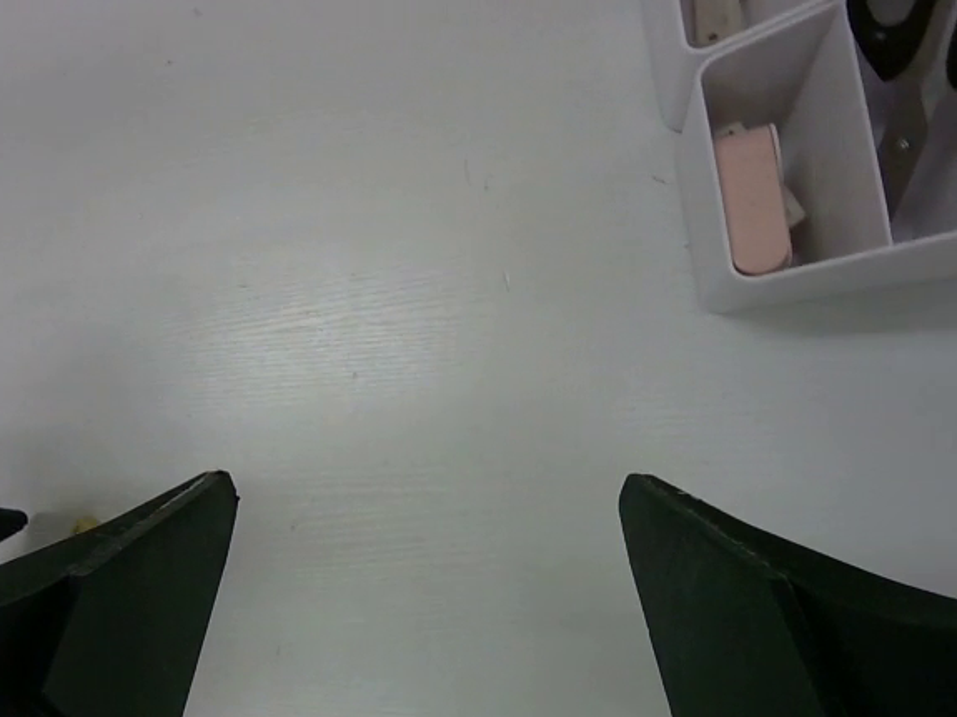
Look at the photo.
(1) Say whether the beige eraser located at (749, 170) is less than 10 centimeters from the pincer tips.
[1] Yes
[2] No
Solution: [2] No
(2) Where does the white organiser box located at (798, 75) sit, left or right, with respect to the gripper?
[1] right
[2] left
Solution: [1] right
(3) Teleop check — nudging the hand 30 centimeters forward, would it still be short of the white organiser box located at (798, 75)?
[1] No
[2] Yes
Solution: [1] No
